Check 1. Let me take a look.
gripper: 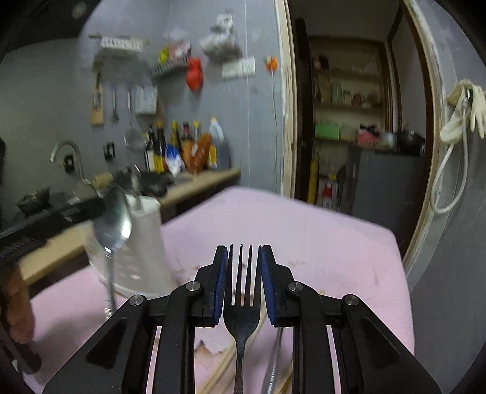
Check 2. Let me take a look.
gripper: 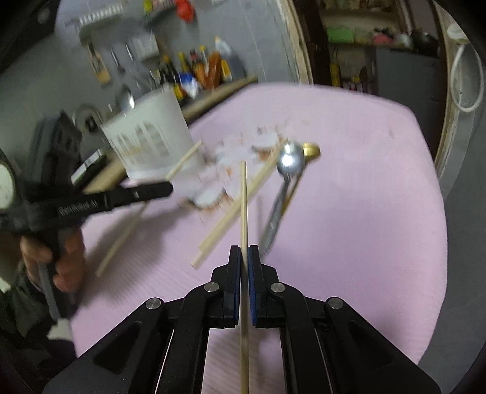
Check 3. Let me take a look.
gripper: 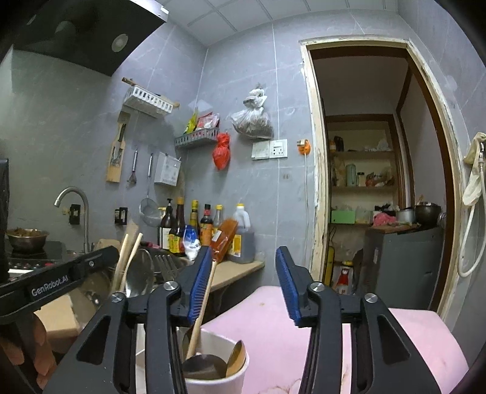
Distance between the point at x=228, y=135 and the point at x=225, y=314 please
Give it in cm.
Roughly 83.5 cm.
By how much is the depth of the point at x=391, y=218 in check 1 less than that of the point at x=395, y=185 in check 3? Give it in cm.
55.6 cm.
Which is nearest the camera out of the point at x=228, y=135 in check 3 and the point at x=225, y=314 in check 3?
The point at x=225, y=314 in check 3.
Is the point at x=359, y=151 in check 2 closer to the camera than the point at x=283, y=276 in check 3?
No.
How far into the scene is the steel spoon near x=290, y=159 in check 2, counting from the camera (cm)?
Roughly 20.1 cm.
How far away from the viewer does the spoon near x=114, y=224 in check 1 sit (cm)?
Roughly 13.8 cm.
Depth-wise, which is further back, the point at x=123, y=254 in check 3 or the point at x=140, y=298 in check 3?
The point at x=123, y=254 in check 3.
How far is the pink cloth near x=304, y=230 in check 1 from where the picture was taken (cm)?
Roughly 35.2 cm.
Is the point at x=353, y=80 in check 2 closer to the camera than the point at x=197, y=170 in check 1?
No.
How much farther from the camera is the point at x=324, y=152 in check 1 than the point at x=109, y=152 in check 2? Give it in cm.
119.9 cm.
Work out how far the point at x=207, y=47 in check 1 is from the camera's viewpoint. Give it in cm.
Roughly 63.4 cm.
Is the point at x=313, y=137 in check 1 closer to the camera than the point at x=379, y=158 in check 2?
No.
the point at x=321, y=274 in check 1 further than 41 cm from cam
No.
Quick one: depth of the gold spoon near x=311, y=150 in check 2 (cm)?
Roughly 20.3 cm.
